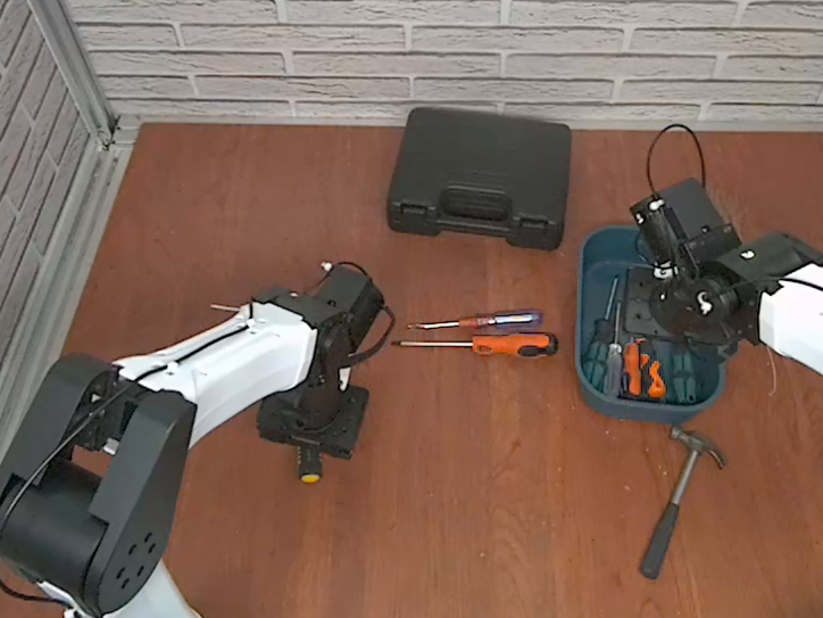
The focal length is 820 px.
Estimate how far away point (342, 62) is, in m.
1.188
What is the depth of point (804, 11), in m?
1.122
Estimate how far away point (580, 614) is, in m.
0.815
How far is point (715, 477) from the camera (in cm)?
90.3
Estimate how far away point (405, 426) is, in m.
0.936
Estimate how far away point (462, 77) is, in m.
1.208
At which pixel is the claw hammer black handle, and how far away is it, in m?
(655, 557), 0.844 m
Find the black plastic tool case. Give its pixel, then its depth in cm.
(438, 150), 116.4 cm
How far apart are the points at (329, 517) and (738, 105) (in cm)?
83.3
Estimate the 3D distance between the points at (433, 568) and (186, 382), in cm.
43.6
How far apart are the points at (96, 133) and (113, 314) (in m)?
0.350
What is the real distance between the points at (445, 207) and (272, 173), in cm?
26.9
